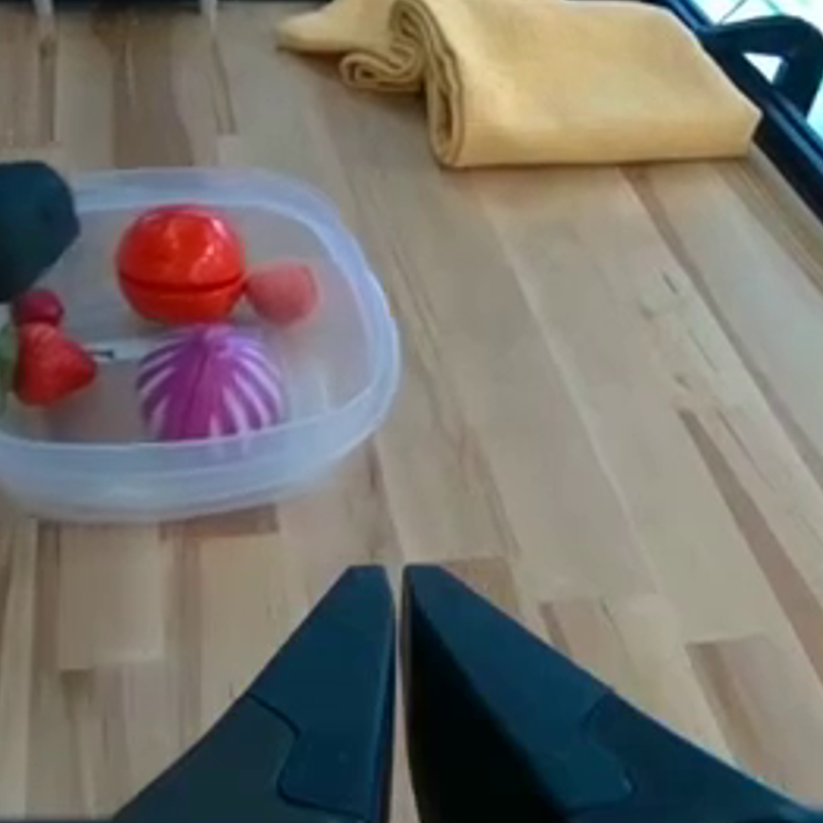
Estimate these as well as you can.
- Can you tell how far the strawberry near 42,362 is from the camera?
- 38.0 centimeters
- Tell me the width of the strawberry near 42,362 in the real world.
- 3.3 centimeters
